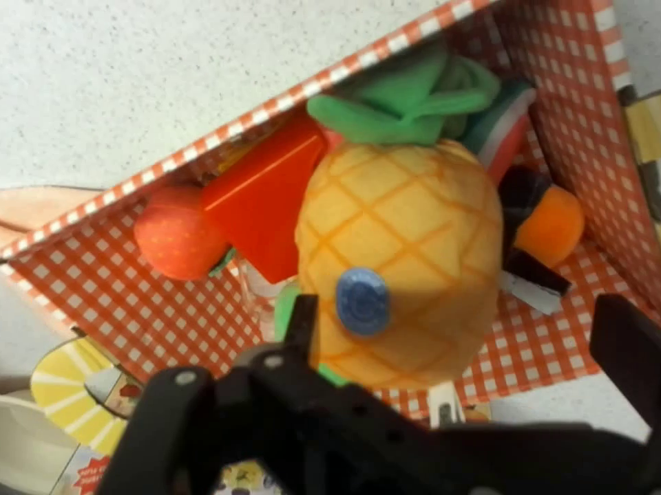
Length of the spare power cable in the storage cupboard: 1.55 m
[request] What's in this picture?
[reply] A wrist-camera view of a red-and-white checked box holding a plush pineapple and other colourful items, with dark gripper parts in the foreground.
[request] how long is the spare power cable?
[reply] The spare power cable is 1.55 m long.
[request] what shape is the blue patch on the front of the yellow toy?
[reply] Round, like a disc
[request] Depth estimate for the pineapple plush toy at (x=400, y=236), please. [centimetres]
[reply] Roughly 16.7 cm
